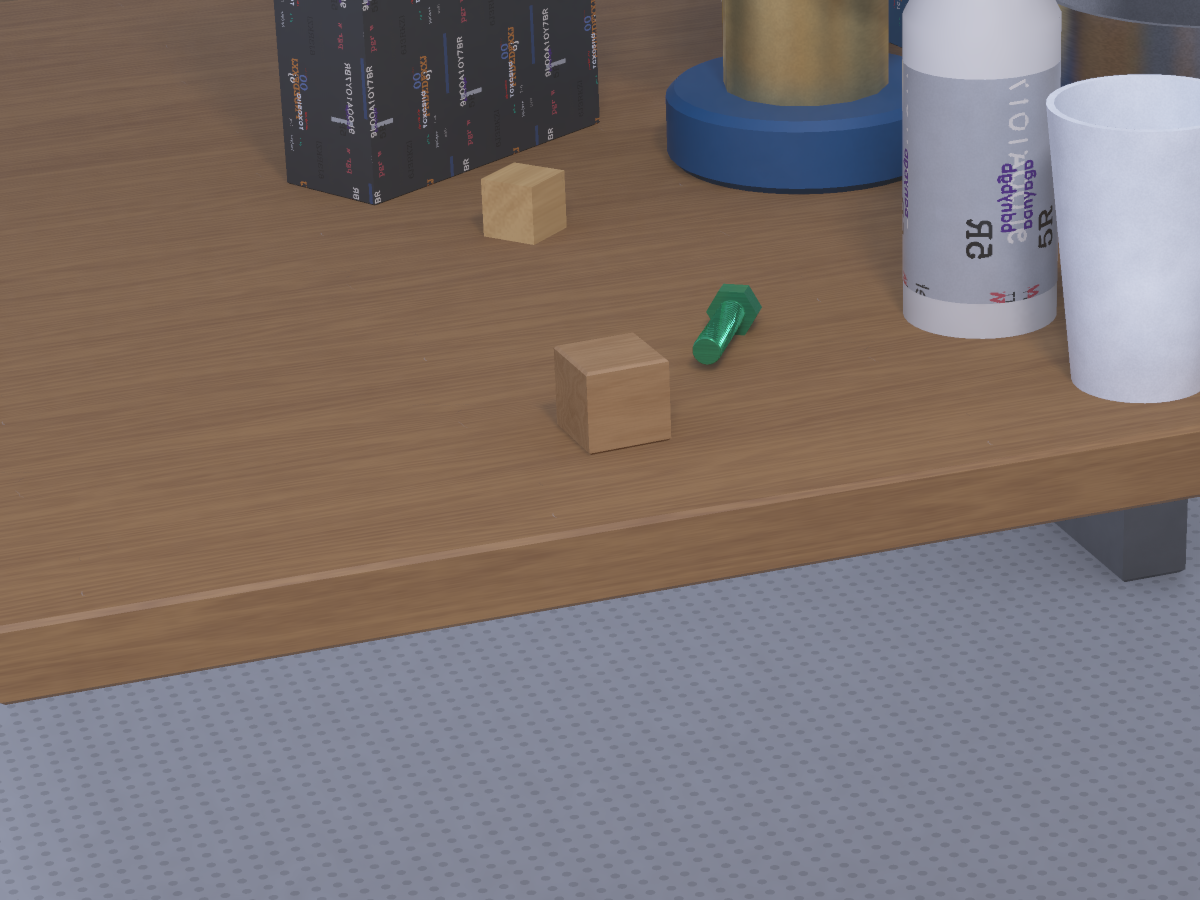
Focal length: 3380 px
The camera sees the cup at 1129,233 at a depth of 4.2 feet.
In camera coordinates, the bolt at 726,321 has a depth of 4.5 feet.
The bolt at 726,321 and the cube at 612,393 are 0.4 feet apart.
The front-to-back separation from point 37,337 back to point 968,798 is 3.7 feet.
